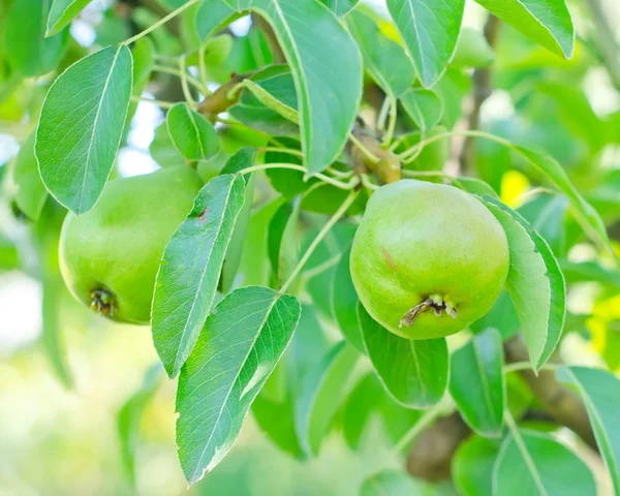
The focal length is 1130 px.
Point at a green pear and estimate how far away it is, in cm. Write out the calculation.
Location: (126, 242)
Opposite edges: (85, 302), (178, 165)
Apparent size = sqrt((178 - 85)^2 + (302 - 165)^2) = 166 px
Real size: about 6.2 cm
Depth = focal length * real size / apparent size = 1130 * 6.2 / 166 = 42.2 cm
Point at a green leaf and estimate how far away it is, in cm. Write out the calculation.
Location: (194, 270)
Opposite edges: (163, 365), (225, 175)
Apparent size = sqrt((225 - 163)^2 + (365 - 175)^2) = 200 px
Real size: about 6.7 cm
Depth = focal length * real size / apparent size = 1130 * 6.7 / 200 = 37.9 cm
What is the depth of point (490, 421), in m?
0.50
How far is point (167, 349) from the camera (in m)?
0.37
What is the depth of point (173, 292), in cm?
37.6
